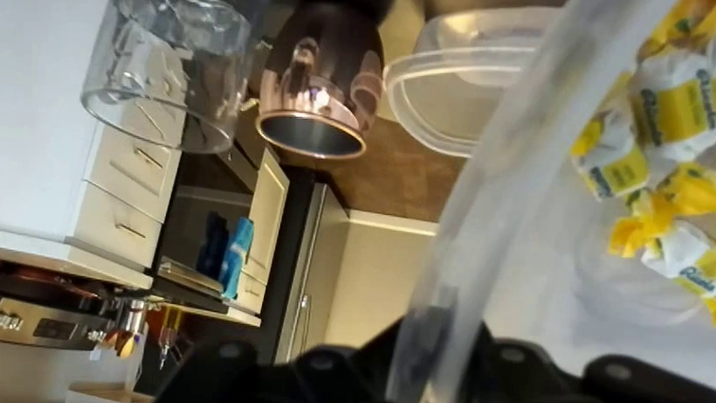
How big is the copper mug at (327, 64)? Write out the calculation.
True size ≈ 11.2 cm
Edges: (301, 153), (345, 6)
Size in the image = √((345 - 301)² + (153 - 6)²) = 153 px
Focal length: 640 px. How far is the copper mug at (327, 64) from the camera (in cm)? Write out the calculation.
Depth = focal length × true size / size in the image = 640 × 11.2 / 153 = 46.8 cm
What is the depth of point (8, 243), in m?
1.618
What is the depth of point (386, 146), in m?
2.721
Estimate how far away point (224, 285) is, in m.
2.462
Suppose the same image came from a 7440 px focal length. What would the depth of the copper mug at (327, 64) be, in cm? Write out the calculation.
Depth = focal length × true size / size in the image = 7440 × 11.2 / 153 = 544.6 cm
